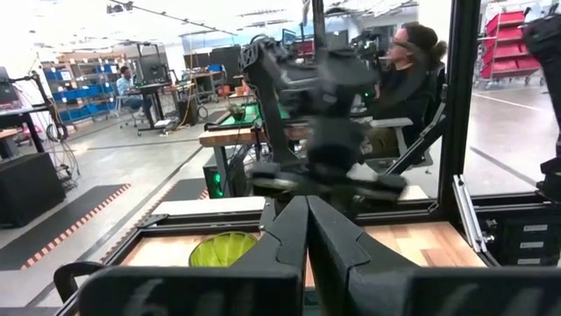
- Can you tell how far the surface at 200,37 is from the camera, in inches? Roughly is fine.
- 198 in
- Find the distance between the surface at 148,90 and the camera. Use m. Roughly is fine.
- 5.24 m
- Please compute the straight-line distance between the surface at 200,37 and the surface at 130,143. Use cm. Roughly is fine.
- 225 cm
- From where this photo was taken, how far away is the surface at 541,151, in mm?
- 2921 mm
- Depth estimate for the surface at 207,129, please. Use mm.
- 1813 mm
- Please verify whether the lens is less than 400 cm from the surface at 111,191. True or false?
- true
